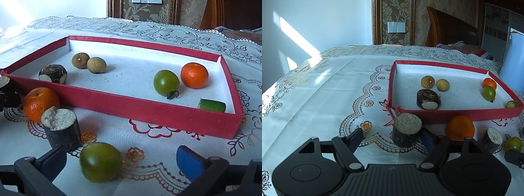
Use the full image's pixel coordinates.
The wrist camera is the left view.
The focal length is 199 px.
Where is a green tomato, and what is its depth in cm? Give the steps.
Location: (100, 161)
Edge pixels: (80, 164), (122, 159)
Size in pixels = sqrt((122 - 80)**2 + (164 - 159)**2) = 42 px
True size ~ 3.3 cm
Depth = focal length * true size / size in pixels = 199 * 3.3 / 42 = 15.6 cm
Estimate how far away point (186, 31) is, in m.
0.58
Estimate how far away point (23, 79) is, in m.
0.23
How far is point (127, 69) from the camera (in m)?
0.33
